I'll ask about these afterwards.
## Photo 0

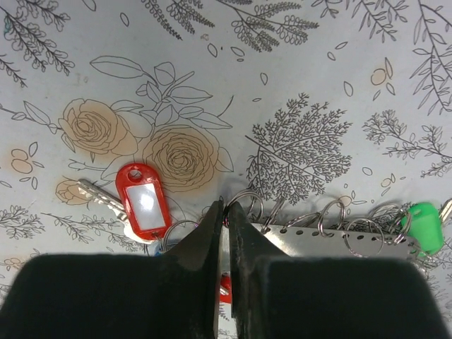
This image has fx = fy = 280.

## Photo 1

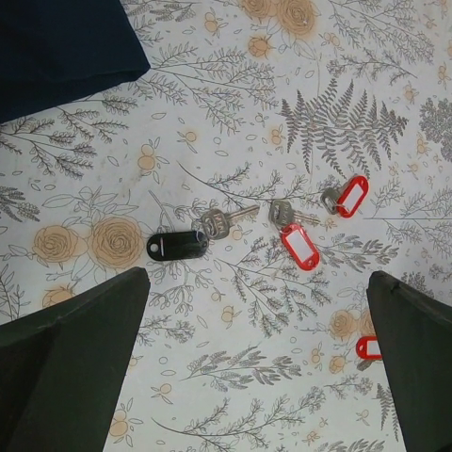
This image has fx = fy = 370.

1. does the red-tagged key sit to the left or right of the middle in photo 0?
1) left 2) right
1
